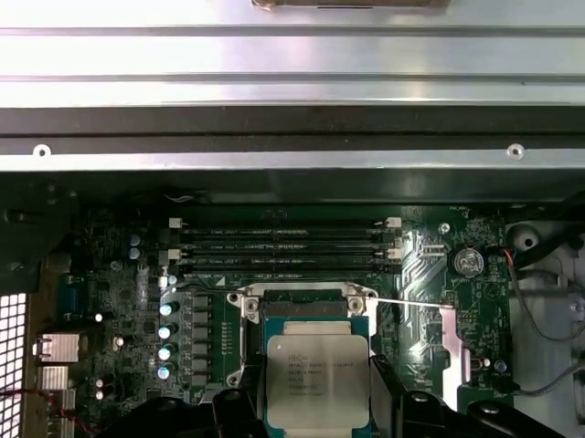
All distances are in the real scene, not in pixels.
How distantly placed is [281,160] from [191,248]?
162mm

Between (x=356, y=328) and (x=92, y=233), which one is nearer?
(x=356, y=328)

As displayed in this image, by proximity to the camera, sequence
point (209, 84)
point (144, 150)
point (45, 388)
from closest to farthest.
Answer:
point (144, 150)
point (45, 388)
point (209, 84)

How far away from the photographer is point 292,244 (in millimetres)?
249

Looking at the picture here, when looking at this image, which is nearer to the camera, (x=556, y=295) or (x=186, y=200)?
(x=186, y=200)

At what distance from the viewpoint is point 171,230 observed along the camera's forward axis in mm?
235

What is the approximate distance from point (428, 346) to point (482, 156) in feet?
0.589

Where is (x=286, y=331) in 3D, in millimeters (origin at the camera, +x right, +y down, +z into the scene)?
(-2, 47, 157)

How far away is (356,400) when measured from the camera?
0.148 metres

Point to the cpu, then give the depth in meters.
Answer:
(317,370), 0.150 meters

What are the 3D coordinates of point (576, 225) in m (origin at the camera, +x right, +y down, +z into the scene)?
(0.213, 0.001, 0.267)

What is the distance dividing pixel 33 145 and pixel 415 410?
13.5cm

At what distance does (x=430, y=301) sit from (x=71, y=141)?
0.228m

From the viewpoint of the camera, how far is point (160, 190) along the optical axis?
21.5cm

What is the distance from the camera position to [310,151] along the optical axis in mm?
103

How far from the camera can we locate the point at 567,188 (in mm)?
196

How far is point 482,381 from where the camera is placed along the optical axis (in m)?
0.244

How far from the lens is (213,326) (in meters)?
0.246
